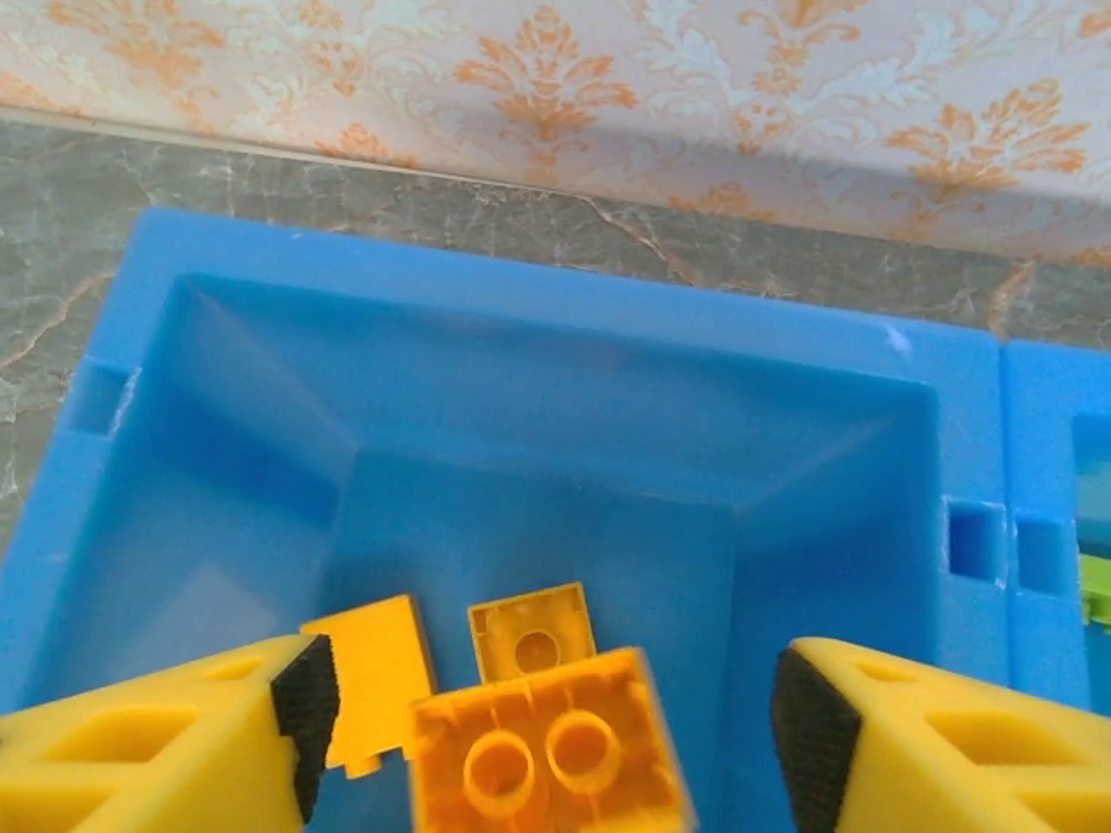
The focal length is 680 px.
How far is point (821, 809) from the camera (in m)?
0.08
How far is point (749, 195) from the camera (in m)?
0.25
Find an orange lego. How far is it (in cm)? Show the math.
Location: (558, 750)
Edges: (409, 762), (669, 739)
Size in pixels = √((669 − 409)² + (762 − 739)²) = 261 px
Actual size ≈ 4.8 cm
Depth = focal length × actual size ÷ size in pixels = 680 × 4.8 ÷ 261 = 12.5 cm
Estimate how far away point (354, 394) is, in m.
0.17
